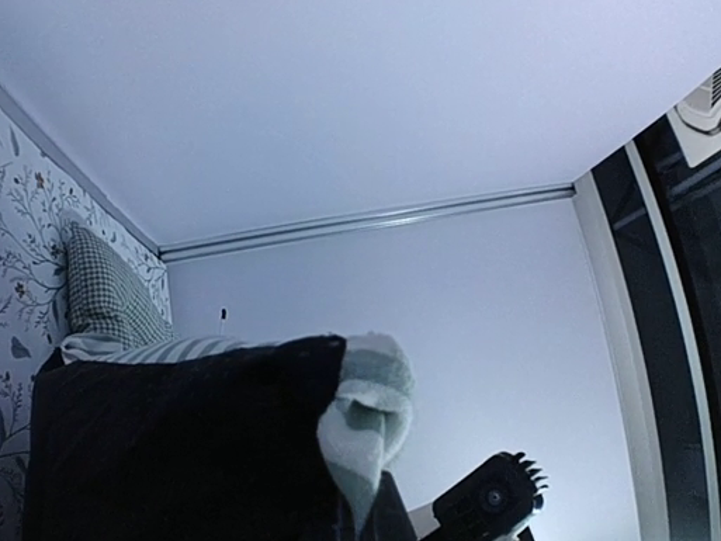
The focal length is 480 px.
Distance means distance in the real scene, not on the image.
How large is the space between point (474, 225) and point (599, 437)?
57.1 centimetres

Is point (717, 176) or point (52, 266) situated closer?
point (52, 266)

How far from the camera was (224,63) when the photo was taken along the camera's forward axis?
0.44 metres

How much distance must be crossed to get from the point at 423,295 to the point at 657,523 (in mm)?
2526

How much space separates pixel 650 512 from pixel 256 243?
2744 millimetres

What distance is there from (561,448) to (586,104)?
2.339ft

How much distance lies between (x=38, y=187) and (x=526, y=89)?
61.5 centimetres

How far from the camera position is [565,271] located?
104.4 centimetres

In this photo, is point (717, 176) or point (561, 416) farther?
point (717, 176)

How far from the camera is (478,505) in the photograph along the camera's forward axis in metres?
0.21

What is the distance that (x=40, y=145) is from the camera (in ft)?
1.40

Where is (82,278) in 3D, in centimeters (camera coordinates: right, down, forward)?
(-28.7, 1.1, 43.8)

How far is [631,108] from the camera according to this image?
71.2 centimetres

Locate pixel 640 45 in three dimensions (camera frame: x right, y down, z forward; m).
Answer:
(0.372, -0.292, 0.511)

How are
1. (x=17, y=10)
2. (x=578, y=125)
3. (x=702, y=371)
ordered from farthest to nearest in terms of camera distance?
(x=702, y=371) → (x=578, y=125) → (x=17, y=10)

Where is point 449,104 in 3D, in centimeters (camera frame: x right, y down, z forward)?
(12.1, -22.4, 61.5)

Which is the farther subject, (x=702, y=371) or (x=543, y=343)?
(x=702, y=371)

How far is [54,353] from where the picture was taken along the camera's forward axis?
15.56 inches

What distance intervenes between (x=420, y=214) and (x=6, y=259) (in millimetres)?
825

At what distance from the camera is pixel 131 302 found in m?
0.51

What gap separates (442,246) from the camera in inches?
40.36

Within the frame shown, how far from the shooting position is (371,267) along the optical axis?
99.7 cm

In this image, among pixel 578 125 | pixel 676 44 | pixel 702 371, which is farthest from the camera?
pixel 702 371
